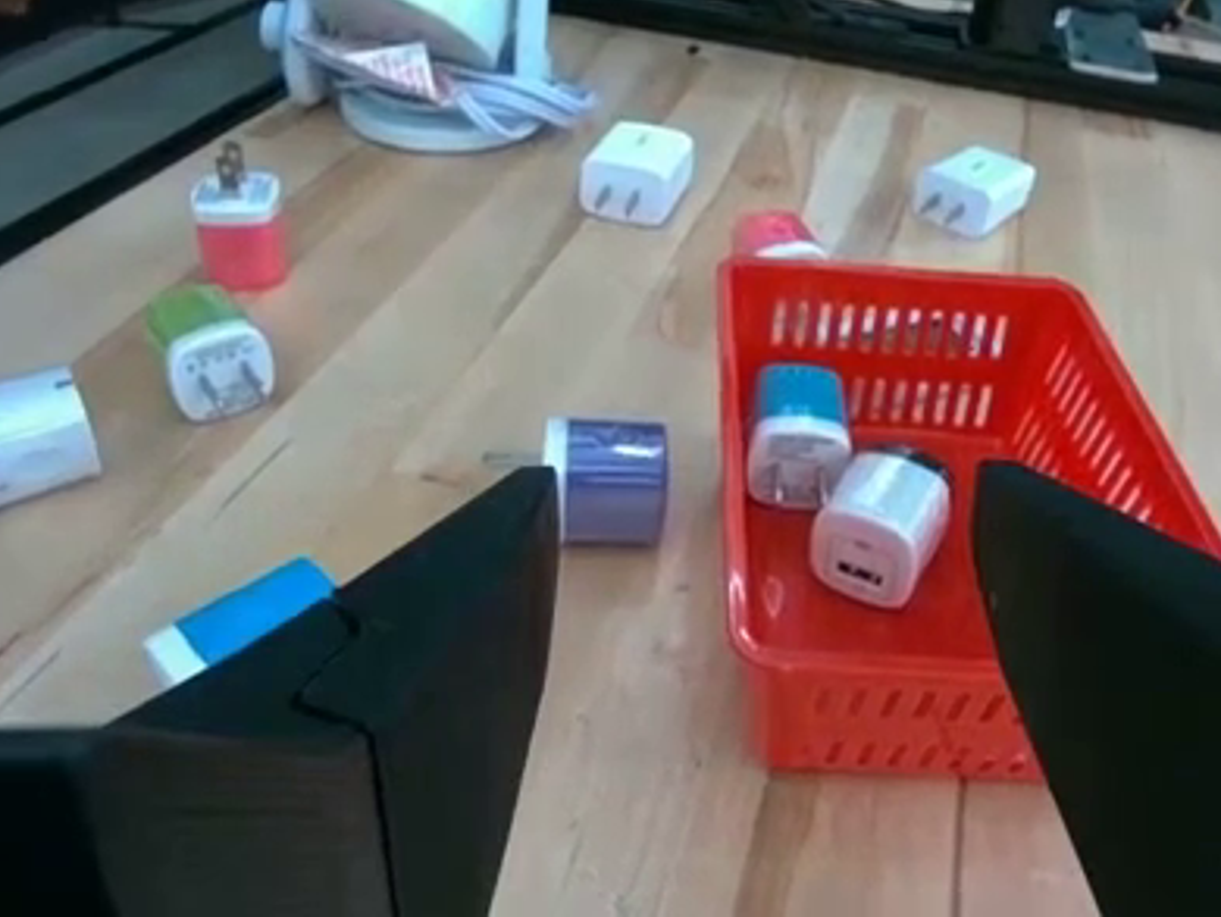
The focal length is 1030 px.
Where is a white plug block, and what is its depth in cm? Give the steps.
Pixel: (640, 164)
Endpoints: (585, 165), (687, 182)
Size in pixels = √((687 - 585)² + (182 - 165)²) = 103 px
Real size ≈ 4.4 cm
Distance from the camera = focal length · real size / size in pixels = 1030 · 4.4 / 103 = 44.0 cm
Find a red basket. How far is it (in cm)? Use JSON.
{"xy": [972, 358], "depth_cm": 32.8}
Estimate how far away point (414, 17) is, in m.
0.44
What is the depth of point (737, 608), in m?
0.21
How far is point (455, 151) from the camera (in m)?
0.49
